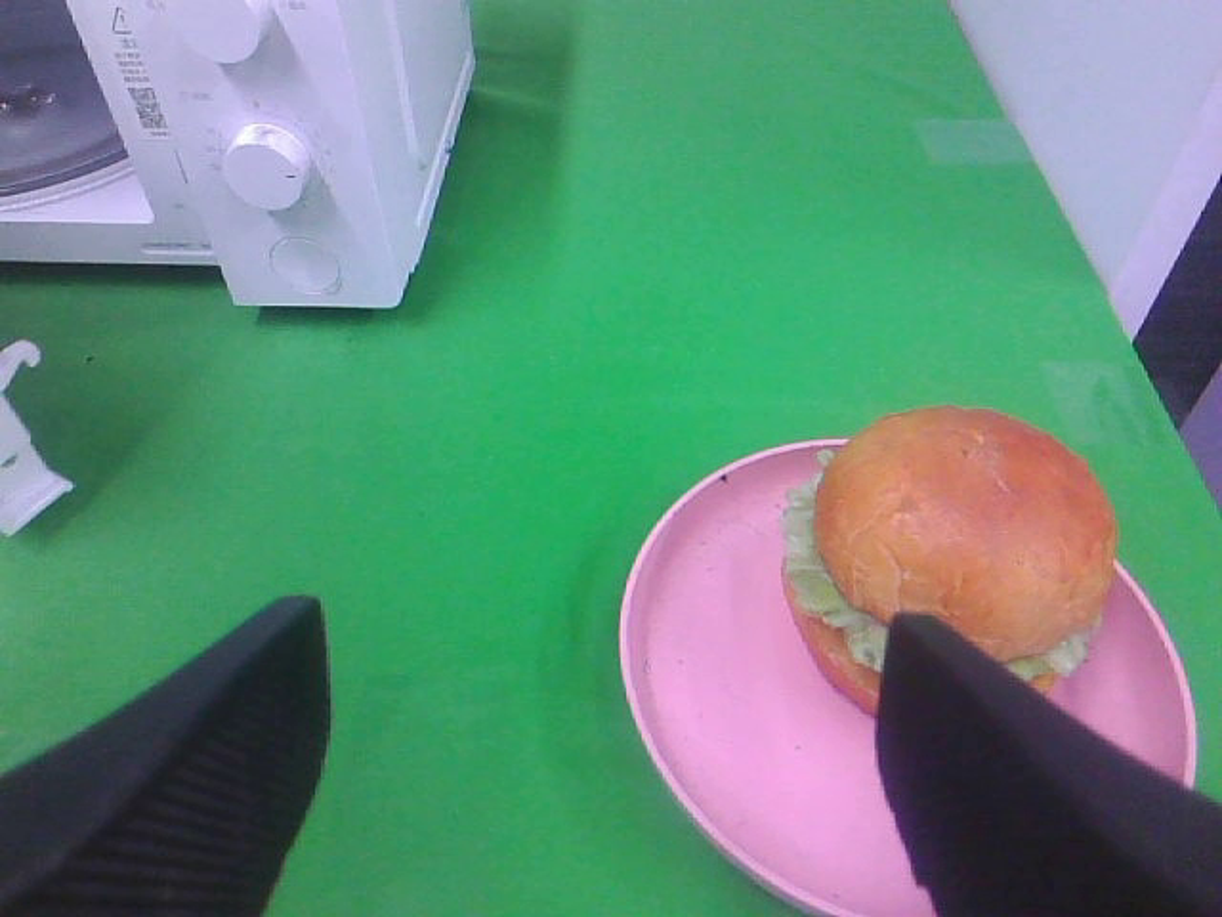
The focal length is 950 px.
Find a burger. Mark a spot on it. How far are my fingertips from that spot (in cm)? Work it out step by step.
Where the fingertips would meet: at (614, 673), depth ≈ 12.0 cm
Burger: at (949, 541), depth ≈ 28.7 cm
Forward = object depth − fingertip depth = 28.7 − 12.0 = 16.7 cm
Right of the fingertips ≈ 10.1 cm
Down from the fingertips ≈ 0.4 cm
Total distance = √(forward² + right² + down²) = √(16.7² + 10.1² + 0.4²) = 19.5 cm
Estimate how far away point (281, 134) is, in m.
0.44
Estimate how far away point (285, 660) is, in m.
0.10
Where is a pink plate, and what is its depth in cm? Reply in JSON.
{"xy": [726, 707], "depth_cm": 36.5}
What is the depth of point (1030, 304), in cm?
52.9
